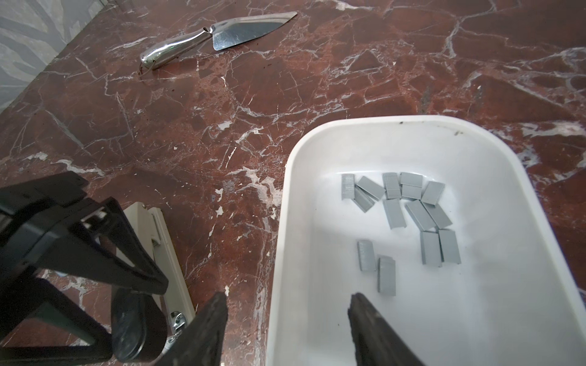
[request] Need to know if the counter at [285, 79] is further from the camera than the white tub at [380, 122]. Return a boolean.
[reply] True
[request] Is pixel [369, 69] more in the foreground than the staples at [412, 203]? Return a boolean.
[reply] False
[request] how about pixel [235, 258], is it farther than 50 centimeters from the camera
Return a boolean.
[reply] False
